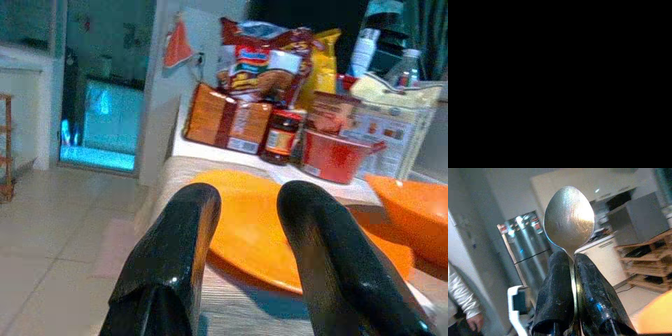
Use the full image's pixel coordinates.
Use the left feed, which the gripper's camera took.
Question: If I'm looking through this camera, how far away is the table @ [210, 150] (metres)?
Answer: Somewhere near 0.566 m.

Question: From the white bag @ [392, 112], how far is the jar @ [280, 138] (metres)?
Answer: Looks like 0.222 m.

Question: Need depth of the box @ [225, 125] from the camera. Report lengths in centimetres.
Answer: Looks like 58.8 cm.

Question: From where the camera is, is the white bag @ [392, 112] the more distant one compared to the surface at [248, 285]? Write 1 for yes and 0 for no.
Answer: 1

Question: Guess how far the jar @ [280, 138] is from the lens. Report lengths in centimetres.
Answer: Estimated at 56.2 cm.

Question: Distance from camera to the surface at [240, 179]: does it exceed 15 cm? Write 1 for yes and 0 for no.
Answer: 1

